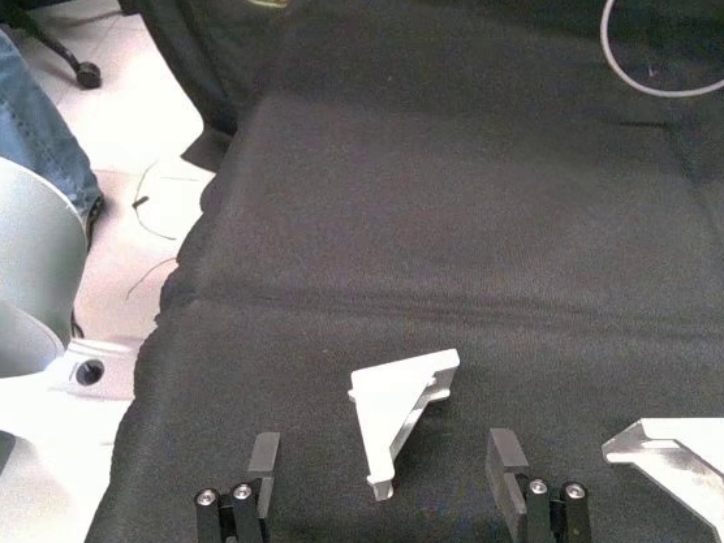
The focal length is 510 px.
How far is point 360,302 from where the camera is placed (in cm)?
23.7

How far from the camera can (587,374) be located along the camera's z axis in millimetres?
219

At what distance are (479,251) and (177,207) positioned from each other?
3.382 feet

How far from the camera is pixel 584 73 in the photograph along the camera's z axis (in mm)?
322

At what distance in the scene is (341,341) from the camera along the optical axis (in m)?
0.23

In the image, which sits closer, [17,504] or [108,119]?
[17,504]

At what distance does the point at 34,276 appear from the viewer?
246mm

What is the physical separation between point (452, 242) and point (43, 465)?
438mm

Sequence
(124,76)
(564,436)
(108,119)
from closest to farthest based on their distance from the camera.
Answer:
(564,436) < (108,119) < (124,76)

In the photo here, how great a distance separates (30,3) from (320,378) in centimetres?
182.0

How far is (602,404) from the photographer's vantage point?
8.36 inches

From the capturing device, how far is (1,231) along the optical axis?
0.24 m

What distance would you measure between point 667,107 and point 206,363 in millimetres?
297

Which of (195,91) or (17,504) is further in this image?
(195,91)

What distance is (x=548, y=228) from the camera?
0.26m

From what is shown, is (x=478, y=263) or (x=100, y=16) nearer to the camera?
(x=478, y=263)

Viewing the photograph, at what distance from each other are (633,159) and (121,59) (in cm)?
155.6

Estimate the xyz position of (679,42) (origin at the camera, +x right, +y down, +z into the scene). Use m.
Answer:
(0.207, -0.150, 0.336)

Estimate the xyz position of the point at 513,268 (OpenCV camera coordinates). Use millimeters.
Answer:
(72, -1, 247)

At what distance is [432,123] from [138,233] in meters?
0.98

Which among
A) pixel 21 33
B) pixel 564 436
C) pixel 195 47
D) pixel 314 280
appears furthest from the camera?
pixel 21 33

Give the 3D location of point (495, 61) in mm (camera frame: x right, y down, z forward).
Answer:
(85, -135, 329)

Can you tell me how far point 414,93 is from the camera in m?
0.31
